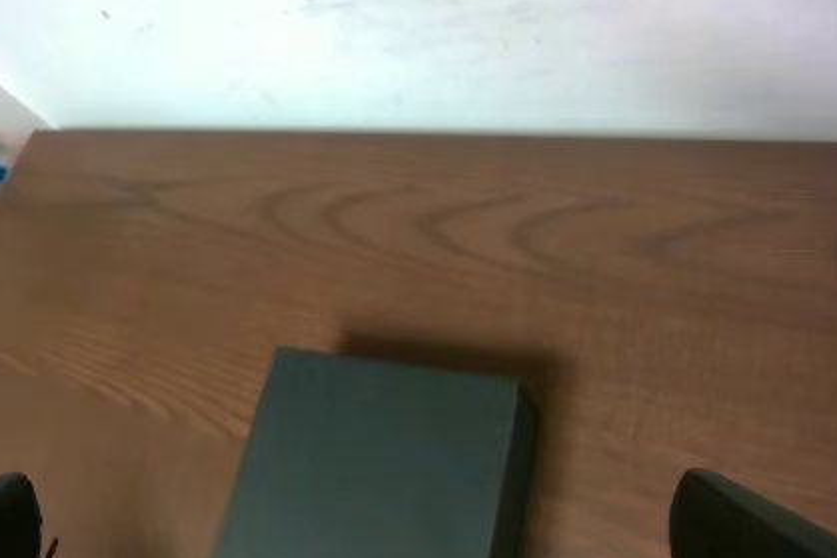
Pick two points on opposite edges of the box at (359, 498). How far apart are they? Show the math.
Real span ≈ 21.3 cm
Edge pixels: (235, 480), (524, 522)
Span in pixels = √((524 - 235)² + (522 - 480)²) = 292 px
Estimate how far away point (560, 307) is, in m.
0.53
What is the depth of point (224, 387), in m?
0.65
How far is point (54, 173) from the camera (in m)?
0.95
